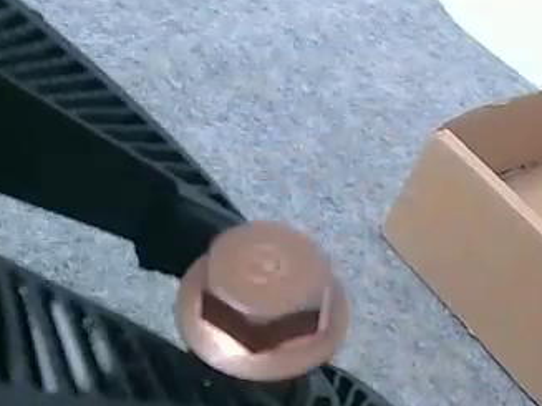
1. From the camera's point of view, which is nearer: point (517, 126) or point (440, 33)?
point (517, 126)
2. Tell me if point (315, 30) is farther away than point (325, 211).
yes
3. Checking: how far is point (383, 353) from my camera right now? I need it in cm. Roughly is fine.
31 cm
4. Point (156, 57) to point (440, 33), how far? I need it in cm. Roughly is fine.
22 cm
